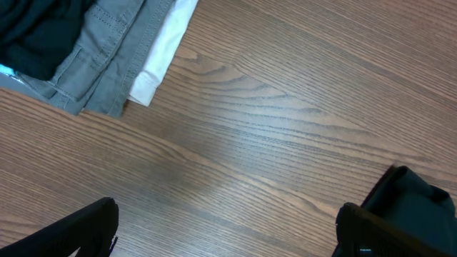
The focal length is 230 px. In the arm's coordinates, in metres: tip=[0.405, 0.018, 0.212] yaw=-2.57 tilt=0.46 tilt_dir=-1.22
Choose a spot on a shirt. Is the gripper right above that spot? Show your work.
Shirt: pixel (422, 192)
Going straight down, the gripper lands at: (210, 152)
Offset right in the image ~ 0.306 m
Offset up in the image ~ -0.058 m
Image right, in the arm's axes = (cos(yaw), sin(yaw)) = (cos(-2.57), sin(-2.57)) = (-0.841, -0.541)
Image up, in the arm's axes = (-sin(yaw), cos(yaw)) = (0.541, -0.841)
Move = offset right * image right + offset up * image up = 0.306 * (-0.841, -0.541) + (-0.058) * (0.541, -0.841) = (-0.289, -0.117) m
Goal = tip + move = (0.405, 0.018) + (-0.289, -0.117) = (0.116, -0.099) m
Distance to move = sqrt((-0.289)**2 + (-0.117)**2) = 0.312 m
Lined up (within 0.02 m)? 0.312 >= 0.02, so no
